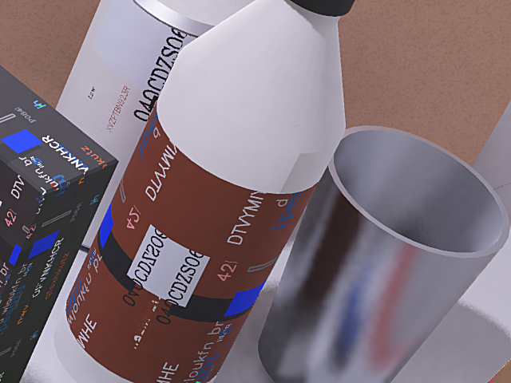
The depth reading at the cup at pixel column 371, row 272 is seventy-two centimetres.
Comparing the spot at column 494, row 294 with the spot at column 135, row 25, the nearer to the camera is the spot at column 135, row 25.
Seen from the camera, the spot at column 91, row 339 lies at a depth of seventy-two centimetres.
